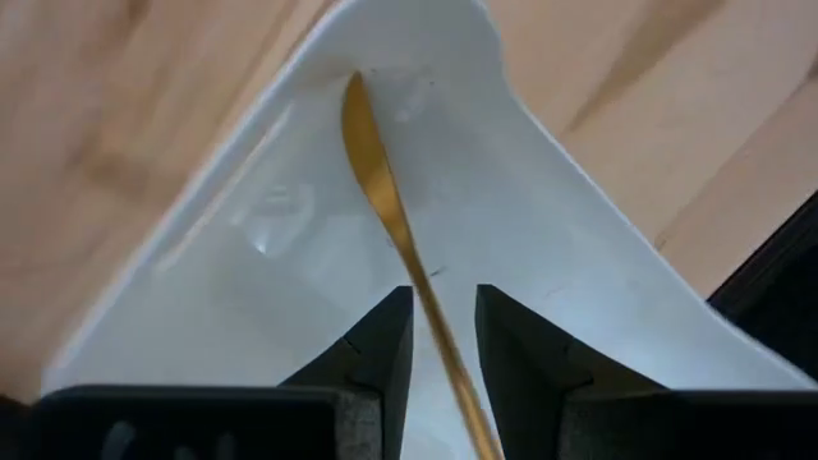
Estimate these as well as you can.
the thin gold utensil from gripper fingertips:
3 in.
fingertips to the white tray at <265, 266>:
4 in.
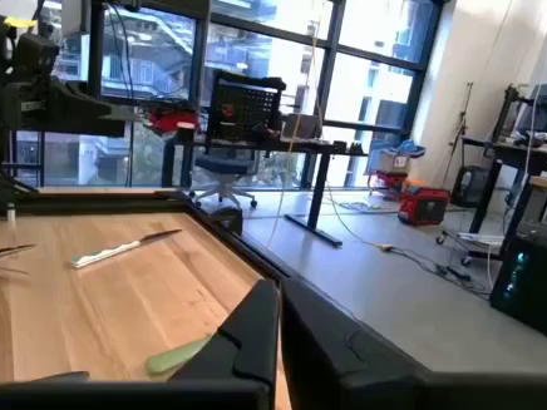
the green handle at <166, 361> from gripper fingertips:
11 in.
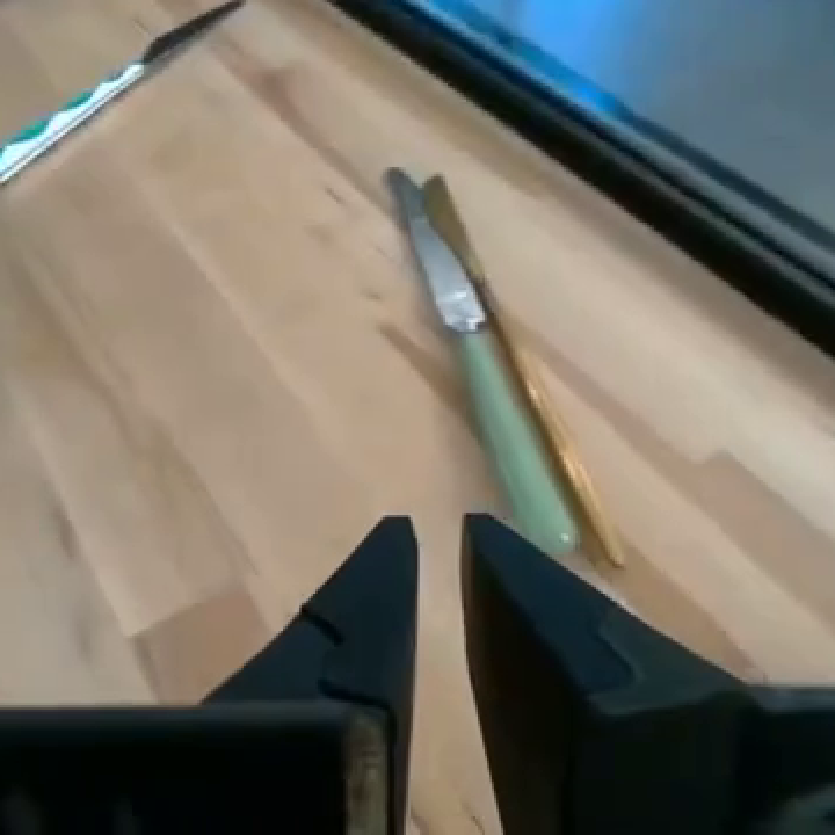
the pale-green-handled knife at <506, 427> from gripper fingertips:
7 in.
